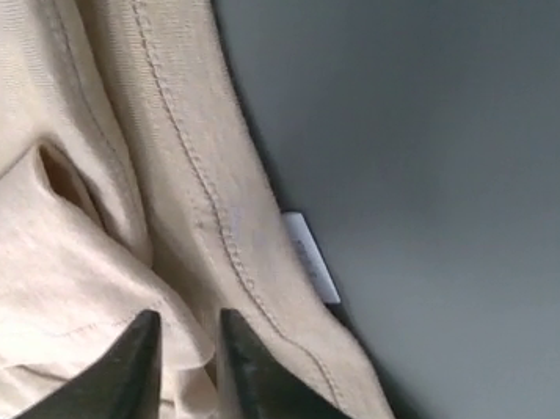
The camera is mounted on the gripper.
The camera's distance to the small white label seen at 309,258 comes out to 6 inches.
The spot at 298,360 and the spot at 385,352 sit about 1 inch from each other.
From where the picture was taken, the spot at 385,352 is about 7 inches away.
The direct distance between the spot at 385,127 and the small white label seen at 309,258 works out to 2 inches.
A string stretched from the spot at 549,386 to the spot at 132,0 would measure 5 inches.
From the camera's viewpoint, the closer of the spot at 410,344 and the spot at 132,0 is the spot at 132,0.
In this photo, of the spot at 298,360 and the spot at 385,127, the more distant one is the spot at 298,360.
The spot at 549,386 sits 6 inches from the camera.
